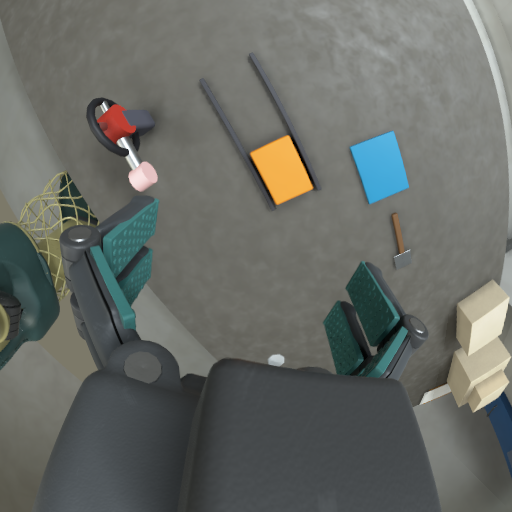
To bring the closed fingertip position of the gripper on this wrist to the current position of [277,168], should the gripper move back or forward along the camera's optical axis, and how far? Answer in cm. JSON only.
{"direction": "forward", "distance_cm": 36.1}

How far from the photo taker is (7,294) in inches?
18.61

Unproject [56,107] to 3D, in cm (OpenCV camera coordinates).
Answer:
(-53.1, -39.5, 42.7)

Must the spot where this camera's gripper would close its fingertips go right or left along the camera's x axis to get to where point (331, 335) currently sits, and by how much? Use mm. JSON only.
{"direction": "right", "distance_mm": 48}

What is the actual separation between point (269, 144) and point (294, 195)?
12.3 centimetres

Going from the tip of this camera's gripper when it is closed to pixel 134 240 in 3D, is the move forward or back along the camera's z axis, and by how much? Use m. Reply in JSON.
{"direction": "back", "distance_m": 0.038}

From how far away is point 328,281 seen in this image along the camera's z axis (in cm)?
68.0

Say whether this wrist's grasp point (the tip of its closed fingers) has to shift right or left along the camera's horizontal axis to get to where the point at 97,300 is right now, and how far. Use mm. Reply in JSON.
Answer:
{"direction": "left", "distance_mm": 41}

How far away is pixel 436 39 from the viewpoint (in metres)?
0.318

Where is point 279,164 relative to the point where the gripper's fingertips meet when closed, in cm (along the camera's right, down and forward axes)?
(5.1, -19.8, 35.7)

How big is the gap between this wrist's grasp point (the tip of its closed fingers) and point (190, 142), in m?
0.468

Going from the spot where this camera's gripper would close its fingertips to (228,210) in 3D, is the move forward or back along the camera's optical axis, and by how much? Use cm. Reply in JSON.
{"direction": "forward", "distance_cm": 44.6}

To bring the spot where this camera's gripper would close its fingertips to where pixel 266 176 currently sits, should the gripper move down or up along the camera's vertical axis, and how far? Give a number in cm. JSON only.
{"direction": "up", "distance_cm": 17.5}

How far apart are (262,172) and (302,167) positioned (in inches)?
3.34

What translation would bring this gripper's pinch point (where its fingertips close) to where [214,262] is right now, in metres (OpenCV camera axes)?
(-0.108, 0.010, 0.522)

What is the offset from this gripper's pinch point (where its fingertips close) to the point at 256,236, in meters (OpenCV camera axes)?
(0.003, -0.056, 0.479)

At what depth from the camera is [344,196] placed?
55.3 centimetres

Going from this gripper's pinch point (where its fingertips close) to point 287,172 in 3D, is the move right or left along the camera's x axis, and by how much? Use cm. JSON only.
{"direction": "right", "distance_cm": 6.8}

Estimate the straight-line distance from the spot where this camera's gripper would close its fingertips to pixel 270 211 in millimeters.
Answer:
460

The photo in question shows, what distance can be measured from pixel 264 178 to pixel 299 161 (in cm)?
8.2
